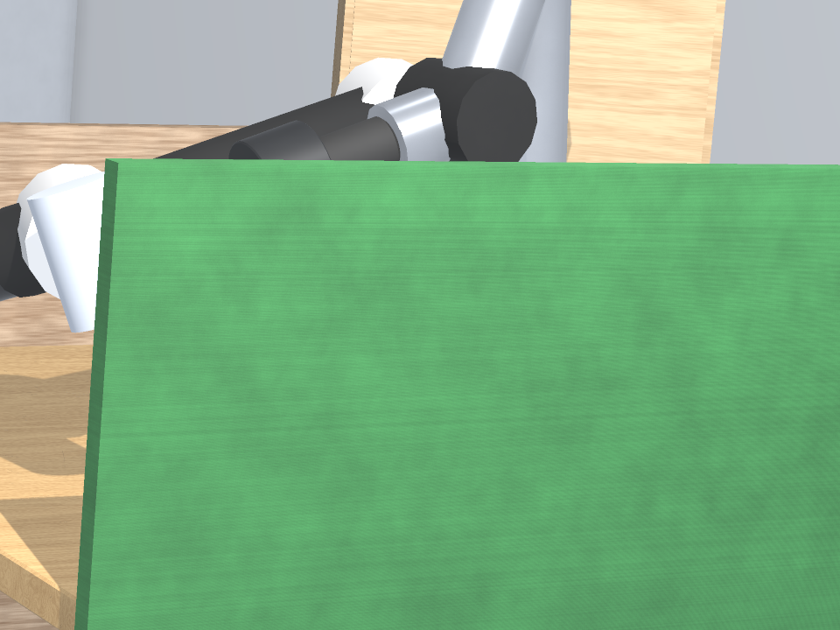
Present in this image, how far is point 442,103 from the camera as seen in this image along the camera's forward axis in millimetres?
2472

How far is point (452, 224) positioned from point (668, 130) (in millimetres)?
784

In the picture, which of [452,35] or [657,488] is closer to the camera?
[657,488]

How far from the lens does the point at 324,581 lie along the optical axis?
2224mm

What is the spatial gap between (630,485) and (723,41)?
13.840 feet

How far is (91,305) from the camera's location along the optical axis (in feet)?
7.717

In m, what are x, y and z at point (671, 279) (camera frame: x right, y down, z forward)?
(0.182, -0.026, 2.325)

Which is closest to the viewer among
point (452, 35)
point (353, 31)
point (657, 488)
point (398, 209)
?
point (398, 209)

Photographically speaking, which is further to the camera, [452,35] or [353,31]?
[353,31]

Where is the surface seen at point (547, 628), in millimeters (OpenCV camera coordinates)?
(92, 227, 2328)

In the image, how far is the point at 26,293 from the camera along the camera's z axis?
2.541 metres

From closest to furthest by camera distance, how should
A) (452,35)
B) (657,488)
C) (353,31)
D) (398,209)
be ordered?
(398,209), (657,488), (452,35), (353,31)

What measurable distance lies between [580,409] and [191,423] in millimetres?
311

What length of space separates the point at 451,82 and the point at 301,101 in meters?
4.634

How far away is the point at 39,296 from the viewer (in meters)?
3.413

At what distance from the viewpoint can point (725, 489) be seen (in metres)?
2.387

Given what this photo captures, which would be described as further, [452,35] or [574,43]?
[574,43]

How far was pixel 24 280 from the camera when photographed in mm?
2521

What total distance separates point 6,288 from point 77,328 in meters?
0.188

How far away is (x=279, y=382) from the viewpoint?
217.6 cm

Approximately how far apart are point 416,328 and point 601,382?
0.537ft

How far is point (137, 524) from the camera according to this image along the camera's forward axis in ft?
7.024

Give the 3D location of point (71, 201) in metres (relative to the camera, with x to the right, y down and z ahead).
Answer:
(-0.253, -0.082, 2.338)
